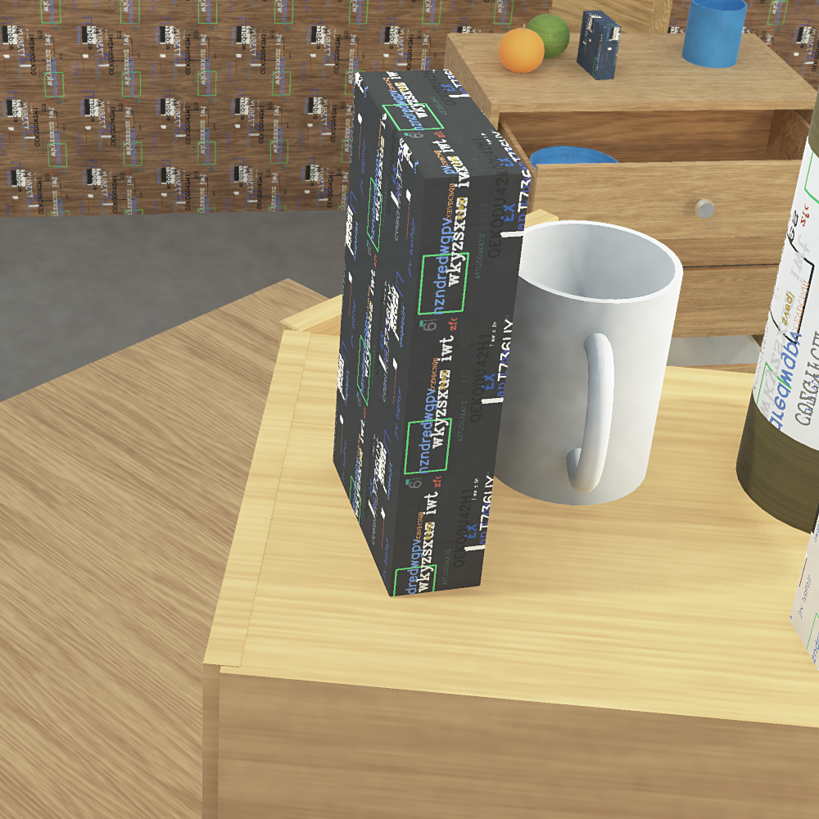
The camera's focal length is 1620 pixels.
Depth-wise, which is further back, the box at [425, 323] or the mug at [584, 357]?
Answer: mug
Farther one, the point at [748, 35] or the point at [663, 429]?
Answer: point at [748, 35]
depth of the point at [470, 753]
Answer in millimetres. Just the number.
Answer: 590
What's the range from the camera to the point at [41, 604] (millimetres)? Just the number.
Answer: 1288
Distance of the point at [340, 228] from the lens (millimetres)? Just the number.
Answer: 3515
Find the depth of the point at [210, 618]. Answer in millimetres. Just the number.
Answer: 1289
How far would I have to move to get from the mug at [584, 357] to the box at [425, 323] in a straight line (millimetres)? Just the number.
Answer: 107
